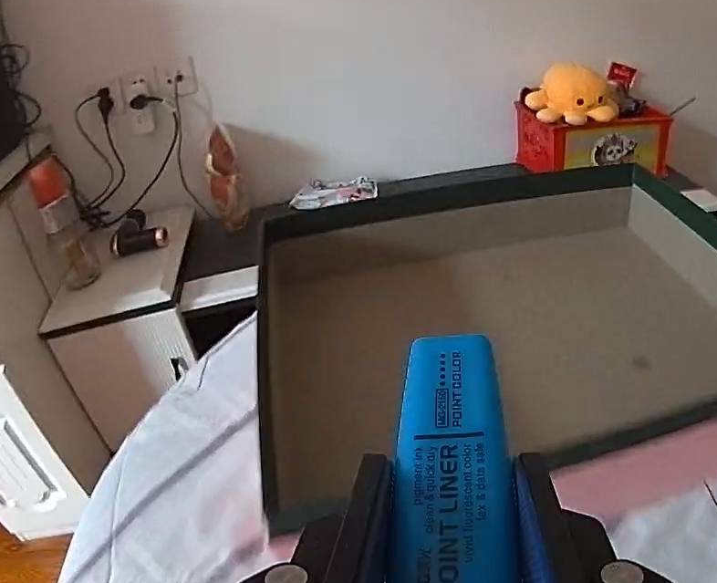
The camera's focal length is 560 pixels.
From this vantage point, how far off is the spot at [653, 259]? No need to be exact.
around 37 cm
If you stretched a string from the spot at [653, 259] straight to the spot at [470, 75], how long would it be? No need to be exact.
around 101 cm
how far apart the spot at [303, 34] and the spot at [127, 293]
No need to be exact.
around 66 cm
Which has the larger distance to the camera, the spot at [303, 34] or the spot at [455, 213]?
the spot at [303, 34]
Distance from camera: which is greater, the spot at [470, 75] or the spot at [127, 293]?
the spot at [470, 75]
